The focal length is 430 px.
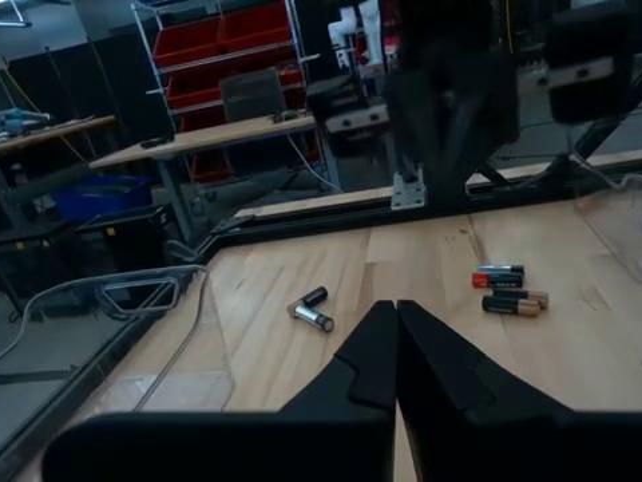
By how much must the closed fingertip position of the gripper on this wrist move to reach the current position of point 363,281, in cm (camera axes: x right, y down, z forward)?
(3.2, 2.8, 39.8)

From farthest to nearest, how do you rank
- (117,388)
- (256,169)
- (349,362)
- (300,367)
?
(256,169) > (117,388) > (300,367) > (349,362)

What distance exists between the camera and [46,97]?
155.27 inches

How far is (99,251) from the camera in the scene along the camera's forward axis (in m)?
2.45

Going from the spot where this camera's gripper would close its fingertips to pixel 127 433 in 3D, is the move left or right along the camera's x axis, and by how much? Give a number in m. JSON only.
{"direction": "left", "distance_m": 0.033}

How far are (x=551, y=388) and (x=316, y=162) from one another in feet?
9.65

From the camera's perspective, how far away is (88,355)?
462 mm

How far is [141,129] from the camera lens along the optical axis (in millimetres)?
3822

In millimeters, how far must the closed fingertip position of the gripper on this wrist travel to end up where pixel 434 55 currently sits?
196

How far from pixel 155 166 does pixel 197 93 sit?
0.67m

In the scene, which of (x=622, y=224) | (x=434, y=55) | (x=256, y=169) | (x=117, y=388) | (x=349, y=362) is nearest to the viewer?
(x=349, y=362)

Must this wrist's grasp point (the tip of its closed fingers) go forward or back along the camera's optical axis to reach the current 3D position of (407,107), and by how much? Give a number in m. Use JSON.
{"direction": "forward", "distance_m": 0.136}

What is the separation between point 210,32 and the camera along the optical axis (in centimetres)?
343.8

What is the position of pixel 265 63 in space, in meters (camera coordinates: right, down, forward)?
(-0.425, -1.374, 3.403)

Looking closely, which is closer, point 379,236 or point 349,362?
point 349,362

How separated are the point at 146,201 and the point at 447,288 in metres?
3.16

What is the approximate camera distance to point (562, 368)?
0.31 metres

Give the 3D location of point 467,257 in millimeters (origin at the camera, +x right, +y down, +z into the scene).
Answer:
(173, 20, 500)

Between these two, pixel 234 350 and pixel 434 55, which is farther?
pixel 234 350

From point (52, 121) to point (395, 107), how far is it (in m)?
4.28

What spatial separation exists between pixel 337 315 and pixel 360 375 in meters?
0.39

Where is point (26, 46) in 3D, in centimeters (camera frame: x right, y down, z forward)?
(-258.3, -170.9, 398.1)

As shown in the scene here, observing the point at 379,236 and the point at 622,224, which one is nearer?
the point at 622,224

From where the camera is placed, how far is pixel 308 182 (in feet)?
11.08

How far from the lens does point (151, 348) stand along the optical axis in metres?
0.48

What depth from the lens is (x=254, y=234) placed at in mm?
701

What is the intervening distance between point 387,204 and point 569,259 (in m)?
0.30
